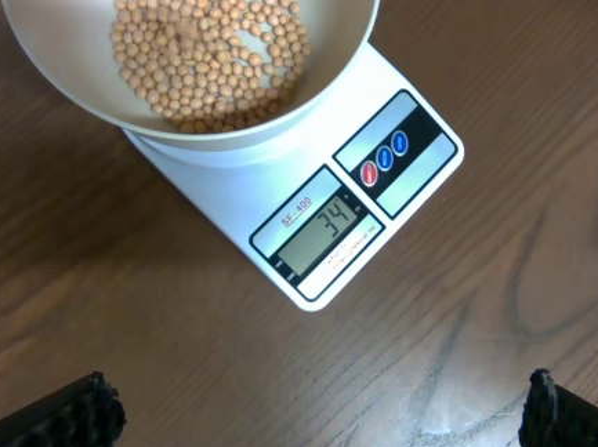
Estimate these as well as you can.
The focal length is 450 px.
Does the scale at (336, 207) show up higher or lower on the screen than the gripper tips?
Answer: Higher.
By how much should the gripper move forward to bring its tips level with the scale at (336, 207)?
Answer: 7.5 in.
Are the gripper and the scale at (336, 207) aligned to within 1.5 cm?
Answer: No.
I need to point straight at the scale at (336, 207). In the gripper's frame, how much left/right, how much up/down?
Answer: Right by 0.3 in, then down by 1.1 in.
